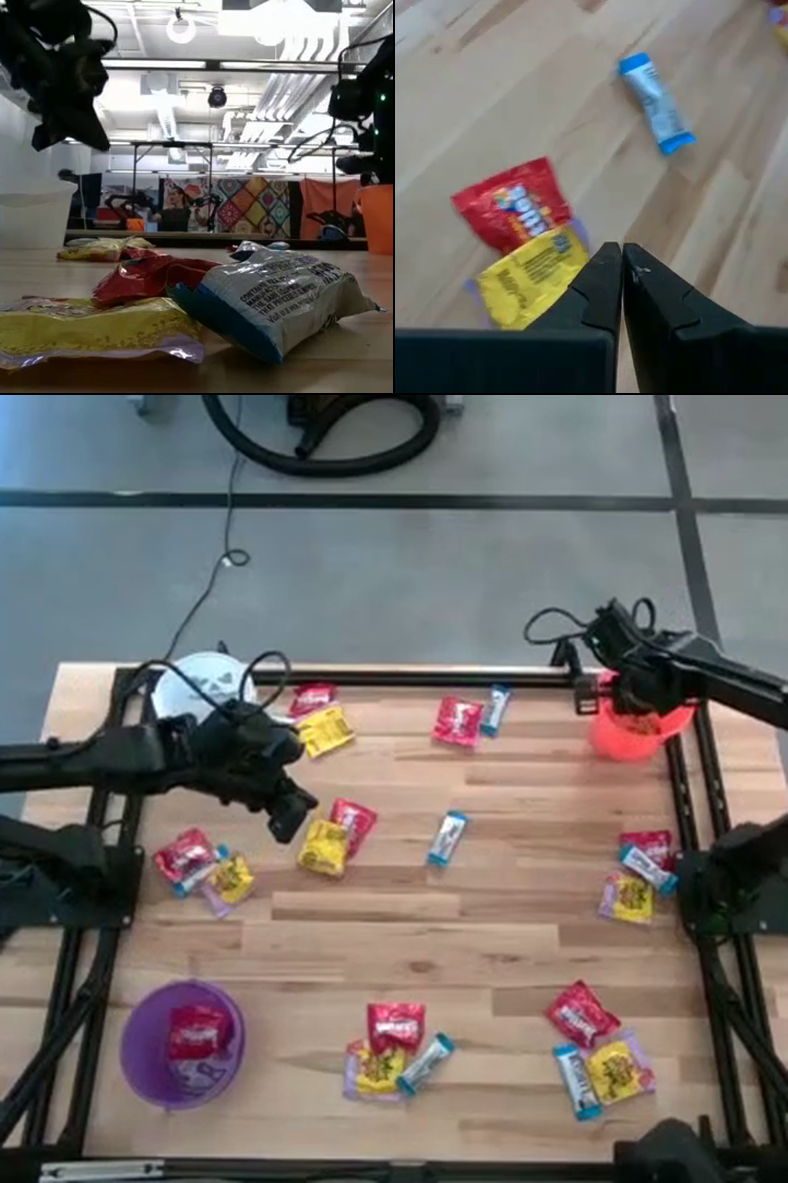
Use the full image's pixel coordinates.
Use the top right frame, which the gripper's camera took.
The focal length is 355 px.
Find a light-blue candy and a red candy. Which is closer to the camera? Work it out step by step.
Light-blue candy: at (655, 104), depth ~ 29.3 cm
Red candy: at (513, 202), depth ~ 22.8 cm
Compare the depths: 22.8 < 29.3
Answer: red candy
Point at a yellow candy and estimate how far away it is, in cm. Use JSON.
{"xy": [525, 280], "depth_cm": 21.2}
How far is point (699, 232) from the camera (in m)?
0.297
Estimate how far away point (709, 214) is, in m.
0.307
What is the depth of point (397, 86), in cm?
22.8
